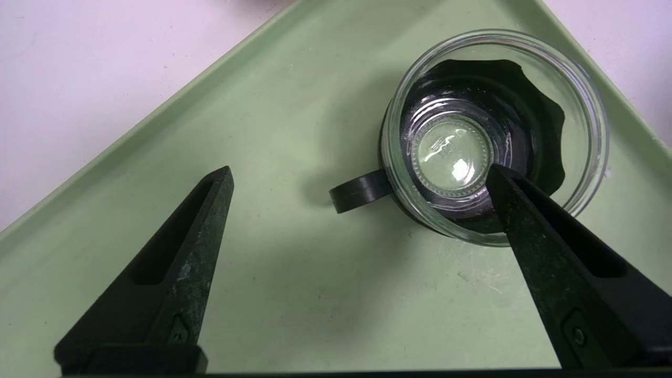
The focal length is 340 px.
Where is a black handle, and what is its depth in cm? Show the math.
Pixel: (367, 188)
Endpoints: (332, 202), (387, 180)
Apparent span = sqrt((387 - 332)**2 + (202 - 180)**2) = 59 px
Real span ~ 2.4 cm
Distance = focal length * real span / apparent span = 340 * 2.4 / 59 = 13.8 cm
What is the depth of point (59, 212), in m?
0.171
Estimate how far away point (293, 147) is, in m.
0.170
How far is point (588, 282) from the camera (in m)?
0.071
